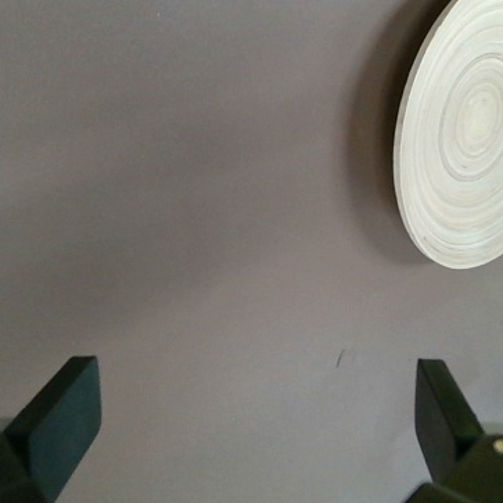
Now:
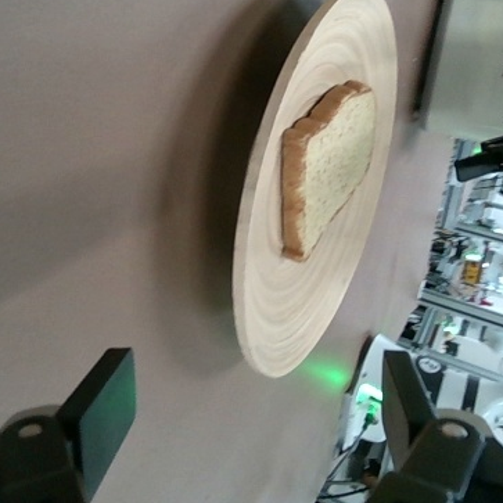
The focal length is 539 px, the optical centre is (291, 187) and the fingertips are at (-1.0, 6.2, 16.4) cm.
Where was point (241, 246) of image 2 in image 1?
[396, 161]
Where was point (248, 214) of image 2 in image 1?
[400, 138]
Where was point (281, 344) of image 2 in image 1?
[459, 247]
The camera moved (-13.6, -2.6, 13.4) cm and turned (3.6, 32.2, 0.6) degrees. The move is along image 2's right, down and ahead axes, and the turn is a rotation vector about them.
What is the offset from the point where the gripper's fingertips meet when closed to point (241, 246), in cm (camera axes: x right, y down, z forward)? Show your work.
In image 1: (396, 161)
Lens distortion: small
With the camera's turn undone = (396, 161) rotated by (-3.6, -32.2, -0.6) degrees = (82, 196)
Parallax in x = 82 - 241 = -159 px
Pixels from centre = 82 - 291 = -209 px
Depth = (focal length × move right - pixels from centre × move ahead) / parallax = (539 × (-13.6) - (-209) × 13.4) / (-159) = (-7330.4 - (-2800.6)) / (-159) = -4529.8 / (-159) = 28.5 cm
Right of the camera = (x - centre x) × depth / focal length = (241 - 291) × 28.5 / 539 = -2.6 cm
Down from the camera = (y - centre y) × depth / focal length = (246 - 187) × 28.5 / 539 = 3.1 cm
Offset = (right, down, depth) - fingertips = (-2.6, 3.1, 28.5) - (-1.0, 6.2, 16.4) = (-1.6, -3.1, 12.1) cm
If I closed now, would that point be between the fingertips? no
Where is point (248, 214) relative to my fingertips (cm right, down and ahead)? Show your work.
In image 1: (400, 138)
Lens distortion: small
With the camera's turn undone = (400, 138) rotated by (-3.6, -32.2, -0.6) degrees = (86, 172)
Parallax in x = 86 - 248 = -162 px
Pixels from centre = 86 - 291 = -205 px
Depth = (focal length × move right - pixels from centre × move ahead) / parallax = (539 × (-13.6) - (-205) × 13.4) / (-162) = (-7330.4 - (-2747)) / (-162) = -4583.4 / (-162) = 28.3 cm
Right of the camera = (x - centre x) × depth / focal length = (248 - 291) × 28.3 / 539 = -2.3 cm
Down from the camera = (y - centre y) × depth / focal length = (214 - 187) × 28.3 / 539 = 1.4 cm
Offset = (right, down, depth) - fingertips = (-2.3, 1.4, 28.3) - (-1.0, 6.2, 16.4) = (-1.3, -4.8, 11.9) cm
If I closed now, would that point be between the fingertips? no
